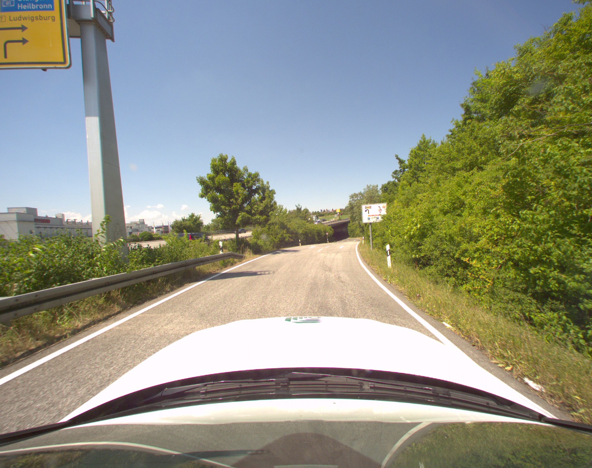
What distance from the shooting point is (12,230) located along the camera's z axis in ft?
223

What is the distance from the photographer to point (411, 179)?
2331 centimetres

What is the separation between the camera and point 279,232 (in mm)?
25777

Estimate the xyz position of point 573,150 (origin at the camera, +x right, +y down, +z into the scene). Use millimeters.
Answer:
(3929, -1161, 3182)

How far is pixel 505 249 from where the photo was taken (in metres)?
3.70

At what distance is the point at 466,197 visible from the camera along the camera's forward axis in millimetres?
6660

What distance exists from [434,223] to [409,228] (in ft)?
3.23

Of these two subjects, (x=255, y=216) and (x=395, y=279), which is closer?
(x=395, y=279)

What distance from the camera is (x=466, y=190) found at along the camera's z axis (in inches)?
279

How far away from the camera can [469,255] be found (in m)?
5.54

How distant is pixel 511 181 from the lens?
397 cm

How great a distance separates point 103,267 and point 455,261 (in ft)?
29.8

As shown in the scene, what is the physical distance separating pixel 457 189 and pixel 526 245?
4.79 metres

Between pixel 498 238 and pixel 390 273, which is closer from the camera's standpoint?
pixel 498 238

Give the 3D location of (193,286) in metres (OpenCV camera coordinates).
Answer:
(-3.07, 1.51, 6.35)

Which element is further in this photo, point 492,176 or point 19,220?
point 19,220

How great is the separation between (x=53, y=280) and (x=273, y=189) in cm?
2455

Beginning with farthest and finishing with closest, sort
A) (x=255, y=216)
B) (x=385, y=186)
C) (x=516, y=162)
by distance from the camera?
(x=385, y=186)
(x=255, y=216)
(x=516, y=162)

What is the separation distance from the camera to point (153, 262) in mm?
6344

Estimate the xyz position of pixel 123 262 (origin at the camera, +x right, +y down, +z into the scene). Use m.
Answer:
(-4.23, 0.71, 5.32)

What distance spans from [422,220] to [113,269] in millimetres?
9385

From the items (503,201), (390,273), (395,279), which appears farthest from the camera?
(390,273)

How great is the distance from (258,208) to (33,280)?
13818mm
